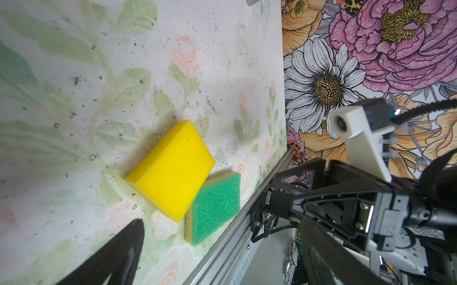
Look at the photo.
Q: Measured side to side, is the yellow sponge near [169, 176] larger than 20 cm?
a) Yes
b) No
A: b)
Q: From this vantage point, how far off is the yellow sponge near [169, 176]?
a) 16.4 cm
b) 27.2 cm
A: a)
